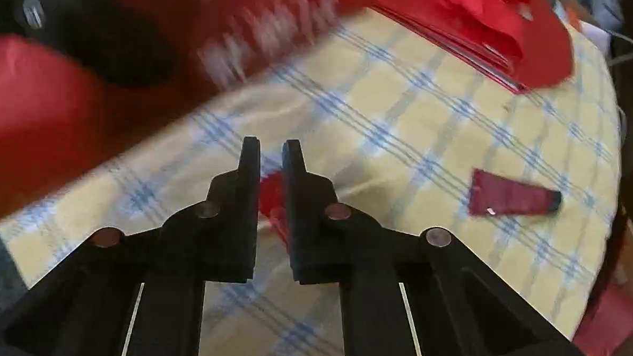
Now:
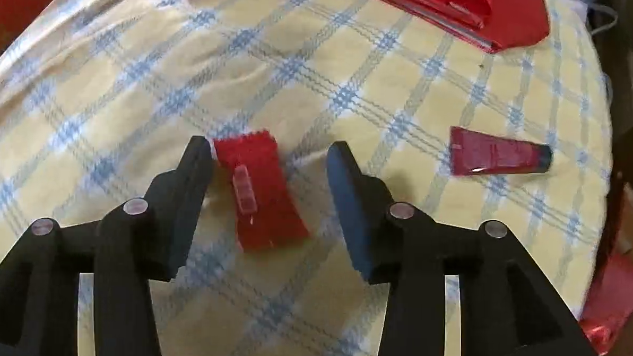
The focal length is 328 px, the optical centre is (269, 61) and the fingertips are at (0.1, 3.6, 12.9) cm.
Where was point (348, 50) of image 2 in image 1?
[384, 86]
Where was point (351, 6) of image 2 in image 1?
[389, 40]
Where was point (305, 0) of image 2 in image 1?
[346, 31]
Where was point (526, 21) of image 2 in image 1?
[552, 62]
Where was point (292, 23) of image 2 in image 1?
[332, 55]
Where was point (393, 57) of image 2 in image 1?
[426, 96]
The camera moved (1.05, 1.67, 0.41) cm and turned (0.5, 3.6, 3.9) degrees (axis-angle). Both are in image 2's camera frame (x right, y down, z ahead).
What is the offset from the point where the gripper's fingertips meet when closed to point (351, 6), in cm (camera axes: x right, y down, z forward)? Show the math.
Match in image 1: (389, 40)
Lens distortion: small
Corrected for the turn = (389, 40) rotated by (-0.5, -3.6, -3.9) degrees = (365, 36)
Disparity in y = 36 - 6 = 30 px
Pixels from centre = 36 - 61 = -25 px
Depth = (focal length * move down - pixels from centre * move ahead) / disparity = (328 * 1.67 - (-25) * 0.41) / 30 = (547.76 - (-10.25)) / 30 = 558.01 / 30 = 18.6 cm
Right of the camera ≈ 4.8 cm
Down from the camera ≈ -3.2 cm
Offset = (right, down, depth) - fingertips = (4.8, -3.2, 18.6) - (0.1, 3.6, 12.9) = (4.7, -6.8, 5.7) cm
Is that point where the fingertips would close? no
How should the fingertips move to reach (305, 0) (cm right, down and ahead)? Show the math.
Match in image 1: (346, 31)
Lens distortion: small
Corrected for the turn = (346, 31) rotated by (-0.5, -3.6, -3.9) degrees = (322, 30)
Disparity in y = 30 - 0 = 30 px
Pixels from centre = 30 - 61 = -31 px
Depth = (focal length * move down - pixels from centre * move ahead) / disparity = (328 * 1.67 - (-31) * 0.41) / 30 = (547.76 - (-12.71)) / 30 = 560.47 / 30 = 18.7 cm
Right of the camera = (x - centre x) * depth / focal length = (305 - 269) * 18.7 / 328 = 2.1 cm
Down from the camera = (y - centre y) * depth / focal length = (0 - 61) * 18.7 / 328 = -3.5 cm
Offset = (right, down, depth) - fingertips = (2.1, -3.5, 18.7) - (0.1, 3.6, 12.9) = (2.0, -7.1, 5.8) cm
Is that point where the fingertips would close? no
